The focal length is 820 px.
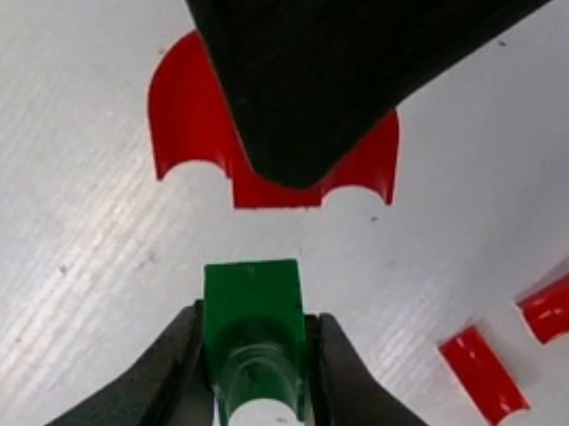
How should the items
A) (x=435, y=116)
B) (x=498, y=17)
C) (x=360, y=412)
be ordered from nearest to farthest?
(x=360, y=412), (x=498, y=17), (x=435, y=116)

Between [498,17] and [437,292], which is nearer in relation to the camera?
[498,17]

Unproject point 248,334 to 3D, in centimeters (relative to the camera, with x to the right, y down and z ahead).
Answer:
(-0.6, 1.9, 12.8)

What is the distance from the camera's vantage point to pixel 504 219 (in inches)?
11.77

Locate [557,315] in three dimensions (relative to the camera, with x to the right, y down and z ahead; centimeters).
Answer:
(9.7, 3.7, 29.1)

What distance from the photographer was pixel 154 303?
12.01 inches

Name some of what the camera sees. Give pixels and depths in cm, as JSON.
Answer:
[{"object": "small green lego", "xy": [255, 328], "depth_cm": 12.9}]

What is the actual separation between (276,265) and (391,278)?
0.170 metres

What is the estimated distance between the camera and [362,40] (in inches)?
4.93

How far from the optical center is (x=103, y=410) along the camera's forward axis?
9.6 centimetres

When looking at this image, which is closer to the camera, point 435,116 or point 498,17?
point 498,17

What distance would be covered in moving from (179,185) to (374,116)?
173mm

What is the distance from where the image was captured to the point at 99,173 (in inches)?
11.88

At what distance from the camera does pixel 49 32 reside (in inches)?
11.73

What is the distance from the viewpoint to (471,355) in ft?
0.972

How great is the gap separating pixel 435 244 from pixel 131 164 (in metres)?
0.115

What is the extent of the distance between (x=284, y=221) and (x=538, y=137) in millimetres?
97

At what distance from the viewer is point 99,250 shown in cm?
30.4
